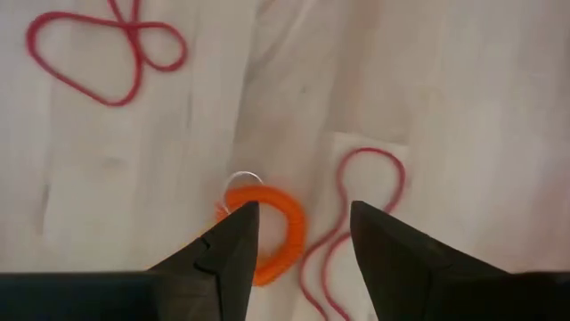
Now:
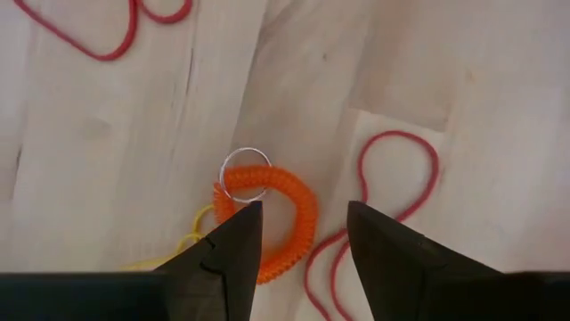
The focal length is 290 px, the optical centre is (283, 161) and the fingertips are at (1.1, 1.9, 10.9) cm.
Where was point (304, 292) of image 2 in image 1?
[299, 293]
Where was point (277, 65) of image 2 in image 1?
[262, 100]
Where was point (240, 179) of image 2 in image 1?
[238, 198]
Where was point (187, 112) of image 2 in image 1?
[188, 145]
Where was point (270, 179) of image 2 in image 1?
[263, 196]
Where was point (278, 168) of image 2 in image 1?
[269, 187]
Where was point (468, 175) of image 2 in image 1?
[431, 180]
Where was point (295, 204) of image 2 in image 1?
[286, 216]
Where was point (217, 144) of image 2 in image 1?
[215, 169]
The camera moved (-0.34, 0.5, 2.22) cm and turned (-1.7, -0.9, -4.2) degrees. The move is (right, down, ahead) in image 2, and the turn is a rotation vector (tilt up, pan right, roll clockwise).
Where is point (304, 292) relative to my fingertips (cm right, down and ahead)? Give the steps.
In image 1: (299, 293)
Lens distortion: small
Corrected for the turn = (299, 293) rotated by (1.7, 0.9, 4.2) degrees = (294, 284)
Parallax in x = 294 − 304 = -10 px
Pixels from centre = 294 − 283 = 11 px
Depth = (focal length × move right − pixels from centre × move ahead) ÷ parallax = (290 × (-0.34) − 11 × 2.22) ÷ (-10) = (-98.6 − 24.42) ÷ (-10) = -123.02 ÷ (-10) = 12.3 cm
Right of the camera = (x − centre x) × depth ÷ focal length = (304 − 283) × 12.3 ÷ 290 = 0.9 cm
Down from the camera = (y − centre y) × depth ÷ focal length = (292 − 161) × 12.3 ÷ 290 = 5.6 cm
From the fingertips = (right, down, depth) − fingertips = (0.9, 5.6, 12.3) − (1.1, 1.9, 10.9) = (-0.2, 3.7, 1.4) cm
Between the fingers? no
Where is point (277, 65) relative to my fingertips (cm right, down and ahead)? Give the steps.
In image 1: (262, 100)
Lens distortion: small
Corrected for the turn = (262, 100) rotated by (1.7, 0.9, 4.2) degrees = (271, 90)
Parallax in y = 90 − 65 = 25 px
Pixels from centre = 90 − 161 = -71 px
Depth = (focal length × move down − pixels from centre × move ahead) ÷ parallax = (290 × 0.5 − (-71) × 2.22) ÷ 25 = (145 − (-157.62)) ÷ 25 = 302.62 ÷ 25 = 12.1 cm
Right of the camera = (x − centre x) × depth ÷ focal length = (277 − 283) × 12.1 ÷ 290 = -0.3 cm
Down from the camera = (y − centre y) × depth ÷ focal length = (65 − 161) × 12.1 ÷ 290 = -4.0 cm
From the fingertips = (right, down, depth) − fingertips = (-0.3, -4.0, 12.1) − (1.1, 1.9, 10.9) = (-1.4, -5.9, 1.2) cm
Between the fingers? no
